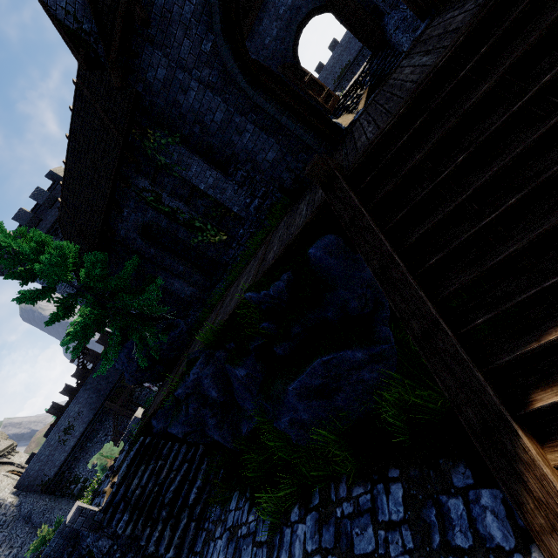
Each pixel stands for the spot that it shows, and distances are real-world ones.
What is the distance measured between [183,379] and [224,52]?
6.99 metres

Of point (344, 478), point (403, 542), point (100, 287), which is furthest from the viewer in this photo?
point (100, 287)

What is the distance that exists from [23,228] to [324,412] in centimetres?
1348

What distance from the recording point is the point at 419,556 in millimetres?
2635

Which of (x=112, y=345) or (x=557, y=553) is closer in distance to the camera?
(x=557, y=553)

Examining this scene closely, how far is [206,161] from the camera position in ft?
33.8

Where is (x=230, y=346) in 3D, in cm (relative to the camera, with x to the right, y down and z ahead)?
(-105, 146, 605)

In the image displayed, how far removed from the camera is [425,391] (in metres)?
3.37

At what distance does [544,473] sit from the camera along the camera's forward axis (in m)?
2.06

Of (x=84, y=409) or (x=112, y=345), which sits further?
(x=84, y=409)

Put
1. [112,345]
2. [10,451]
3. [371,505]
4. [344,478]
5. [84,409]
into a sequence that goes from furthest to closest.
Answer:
[10,451], [84,409], [112,345], [344,478], [371,505]

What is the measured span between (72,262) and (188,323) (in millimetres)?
5313

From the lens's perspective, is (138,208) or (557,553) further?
(138,208)

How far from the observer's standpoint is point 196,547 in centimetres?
627

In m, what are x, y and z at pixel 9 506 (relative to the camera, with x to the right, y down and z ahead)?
(-24.51, 20.71, 25.34)

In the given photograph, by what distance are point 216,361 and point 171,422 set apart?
2.69m

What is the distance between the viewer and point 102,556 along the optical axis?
7.37 metres

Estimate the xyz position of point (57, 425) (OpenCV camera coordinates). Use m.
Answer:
(-22.54, 14.84, 28.34)

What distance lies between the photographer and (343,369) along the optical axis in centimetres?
379

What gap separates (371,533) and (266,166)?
709cm

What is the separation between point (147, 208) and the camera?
11930 mm

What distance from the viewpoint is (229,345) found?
6078mm

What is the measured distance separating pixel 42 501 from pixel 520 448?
3947 cm
